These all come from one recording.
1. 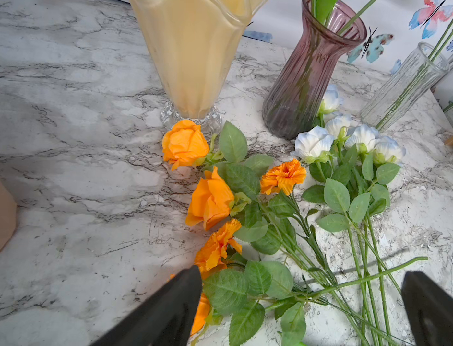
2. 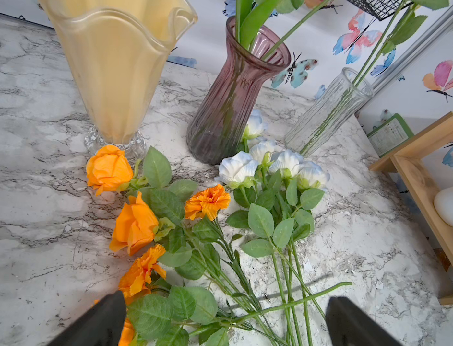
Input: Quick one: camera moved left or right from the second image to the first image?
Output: left
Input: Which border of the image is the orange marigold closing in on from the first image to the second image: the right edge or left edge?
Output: left edge
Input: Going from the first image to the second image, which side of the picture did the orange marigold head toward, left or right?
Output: left
